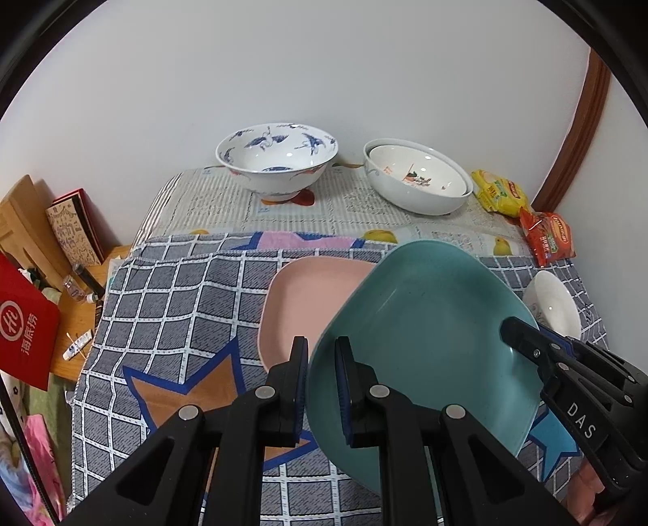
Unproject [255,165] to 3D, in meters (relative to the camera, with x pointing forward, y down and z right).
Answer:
(0.383, -0.198, -0.109)

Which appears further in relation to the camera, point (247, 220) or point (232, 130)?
point (232, 130)

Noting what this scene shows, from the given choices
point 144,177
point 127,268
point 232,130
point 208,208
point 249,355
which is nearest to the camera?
point 249,355

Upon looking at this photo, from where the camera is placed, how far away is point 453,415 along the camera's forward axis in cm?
6.3

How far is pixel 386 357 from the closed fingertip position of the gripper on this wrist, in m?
0.04

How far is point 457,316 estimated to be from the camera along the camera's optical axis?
0.479ft

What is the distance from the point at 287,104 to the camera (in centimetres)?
35.3

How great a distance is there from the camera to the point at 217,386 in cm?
18.9

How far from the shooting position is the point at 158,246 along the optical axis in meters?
0.29

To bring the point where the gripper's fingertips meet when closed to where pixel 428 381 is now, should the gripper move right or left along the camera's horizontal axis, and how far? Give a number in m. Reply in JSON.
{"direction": "right", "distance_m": 0.066}

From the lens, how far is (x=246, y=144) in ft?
1.19

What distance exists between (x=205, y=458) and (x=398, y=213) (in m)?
0.39

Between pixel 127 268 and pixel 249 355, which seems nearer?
pixel 249 355

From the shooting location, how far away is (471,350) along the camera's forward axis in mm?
139

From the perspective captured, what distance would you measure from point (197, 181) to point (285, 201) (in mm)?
178

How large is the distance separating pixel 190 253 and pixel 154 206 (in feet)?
0.54

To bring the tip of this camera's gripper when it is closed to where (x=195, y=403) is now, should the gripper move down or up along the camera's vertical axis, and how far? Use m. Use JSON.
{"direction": "down", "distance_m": 0.068}

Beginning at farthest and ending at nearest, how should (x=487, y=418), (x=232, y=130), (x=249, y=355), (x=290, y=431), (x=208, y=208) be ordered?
(x=232, y=130) → (x=208, y=208) → (x=249, y=355) → (x=487, y=418) → (x=290, y=431)

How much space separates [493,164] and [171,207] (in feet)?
2.29

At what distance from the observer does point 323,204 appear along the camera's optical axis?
0.37m

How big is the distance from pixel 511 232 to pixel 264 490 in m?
0.57

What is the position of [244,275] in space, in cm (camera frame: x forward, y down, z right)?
(26.7, -0.7, -8.4)

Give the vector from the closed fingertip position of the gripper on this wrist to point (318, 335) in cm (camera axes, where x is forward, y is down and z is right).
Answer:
(11.2, 1.8, -0.2)

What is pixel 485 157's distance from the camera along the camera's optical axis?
1.444 ft

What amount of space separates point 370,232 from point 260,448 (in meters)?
0.31

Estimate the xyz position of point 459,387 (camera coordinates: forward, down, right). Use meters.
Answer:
(0.131, 0.067, 0.089)

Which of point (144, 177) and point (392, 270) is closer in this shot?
point (392, 270)
